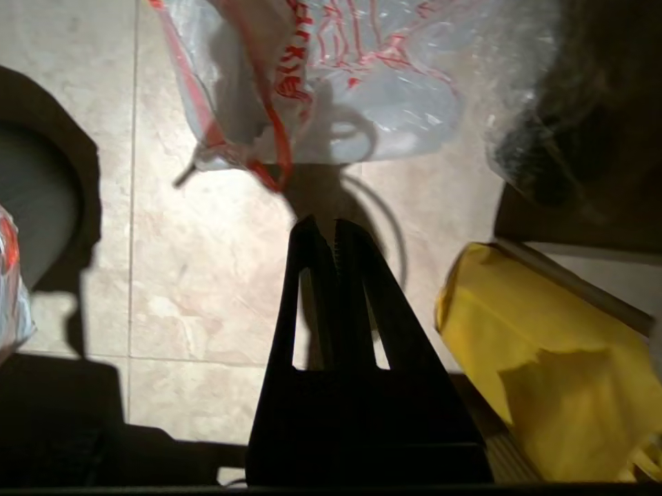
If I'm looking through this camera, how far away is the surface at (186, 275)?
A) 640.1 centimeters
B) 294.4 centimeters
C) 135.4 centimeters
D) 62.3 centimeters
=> D
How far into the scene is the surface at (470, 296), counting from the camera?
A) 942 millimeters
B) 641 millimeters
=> B
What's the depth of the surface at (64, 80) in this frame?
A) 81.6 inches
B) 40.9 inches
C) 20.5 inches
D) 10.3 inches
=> C
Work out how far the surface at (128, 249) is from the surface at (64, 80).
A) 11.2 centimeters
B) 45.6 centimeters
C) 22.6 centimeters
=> C
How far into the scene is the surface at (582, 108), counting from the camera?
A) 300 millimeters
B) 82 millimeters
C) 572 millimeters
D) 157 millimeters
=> C
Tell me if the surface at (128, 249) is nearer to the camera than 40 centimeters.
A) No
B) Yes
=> A
